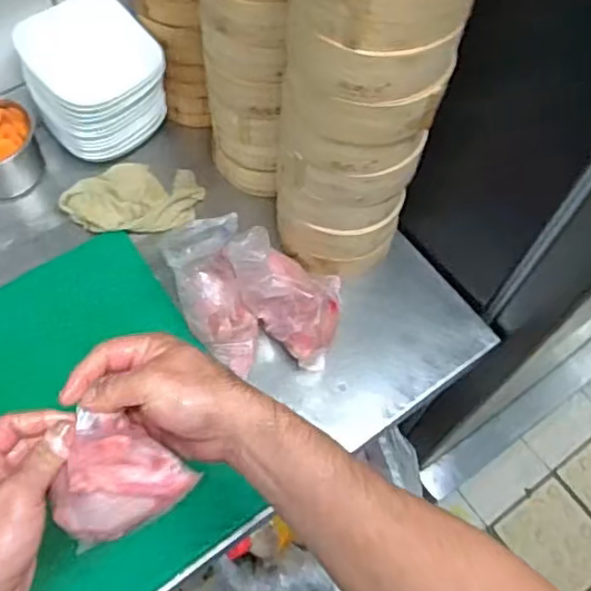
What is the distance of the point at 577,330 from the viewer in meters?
1.69

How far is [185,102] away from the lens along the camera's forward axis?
3.085ft

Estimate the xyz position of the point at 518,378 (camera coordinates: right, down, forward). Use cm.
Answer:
(54.3, 19.3, 171.0)

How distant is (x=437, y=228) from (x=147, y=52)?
0.45m

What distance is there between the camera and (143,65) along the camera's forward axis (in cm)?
80.6

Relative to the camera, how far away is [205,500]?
70.7 cm

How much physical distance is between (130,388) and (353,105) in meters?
0.30

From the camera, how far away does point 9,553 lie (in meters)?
0.43

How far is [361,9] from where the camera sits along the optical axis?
46.9 cm

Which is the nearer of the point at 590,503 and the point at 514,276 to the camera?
the point at 514,276

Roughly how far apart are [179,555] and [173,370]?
30.2 centimetres

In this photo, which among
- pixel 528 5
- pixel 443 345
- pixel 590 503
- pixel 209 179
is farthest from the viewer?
pixel 590 503

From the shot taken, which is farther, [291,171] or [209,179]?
[209,179]

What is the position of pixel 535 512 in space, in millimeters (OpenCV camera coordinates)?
(593, 529, 1787)

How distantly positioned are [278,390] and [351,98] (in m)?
0.39

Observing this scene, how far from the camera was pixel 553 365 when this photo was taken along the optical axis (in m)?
1.73

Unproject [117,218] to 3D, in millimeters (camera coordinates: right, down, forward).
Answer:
(-244, -106, 853)

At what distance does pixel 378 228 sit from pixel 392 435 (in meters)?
0.46

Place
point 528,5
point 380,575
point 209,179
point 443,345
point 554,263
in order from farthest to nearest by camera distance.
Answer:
point 209,179 → point 443,345 → point 554,263 → point 528,5 → point 380,575

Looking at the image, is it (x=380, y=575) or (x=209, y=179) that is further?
(x=209, y=179)

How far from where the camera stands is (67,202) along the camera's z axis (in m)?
0.86

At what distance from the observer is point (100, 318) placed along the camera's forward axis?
805mm

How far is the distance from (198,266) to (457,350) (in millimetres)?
340
